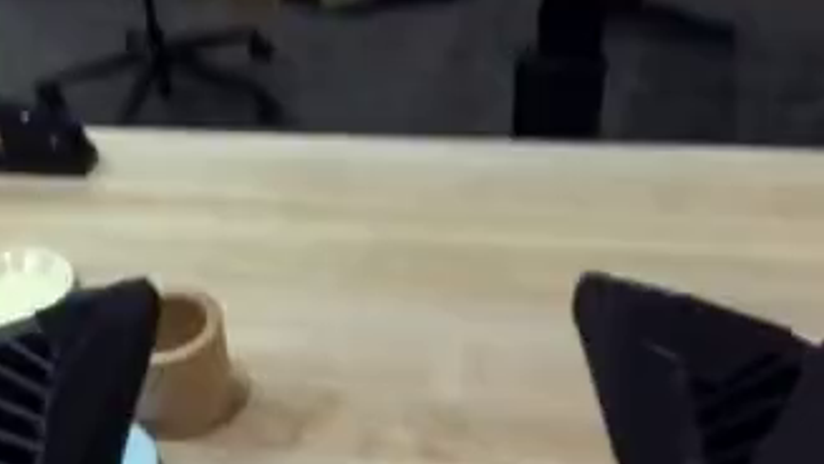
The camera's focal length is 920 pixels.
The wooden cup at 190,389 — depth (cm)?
Close to 46.8 cm.

